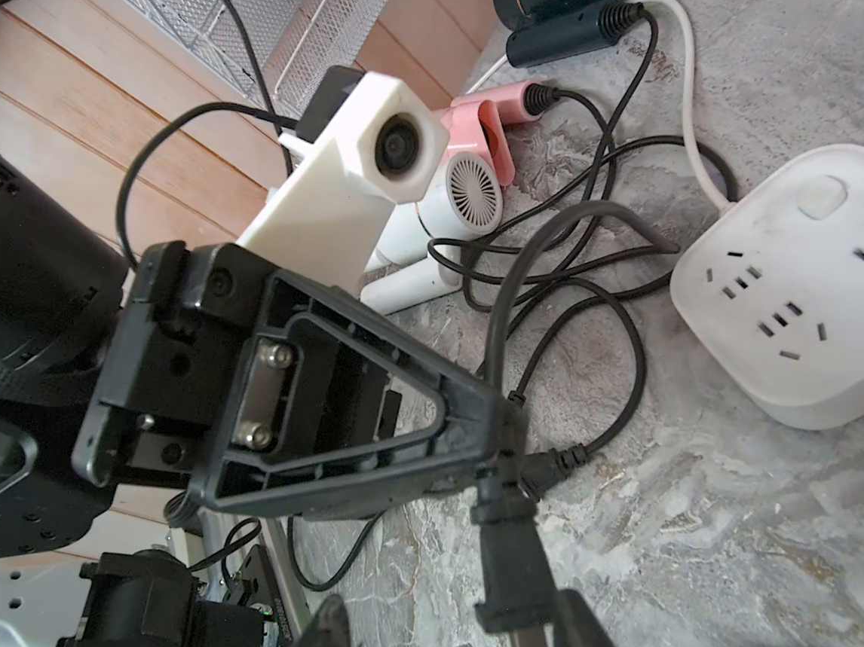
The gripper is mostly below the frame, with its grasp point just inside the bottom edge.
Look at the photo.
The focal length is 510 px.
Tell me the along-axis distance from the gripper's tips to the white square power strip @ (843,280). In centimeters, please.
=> 12.4 cm
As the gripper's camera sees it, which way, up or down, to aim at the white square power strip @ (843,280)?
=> up
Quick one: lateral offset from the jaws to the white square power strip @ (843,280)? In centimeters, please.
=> 15.1 cm right
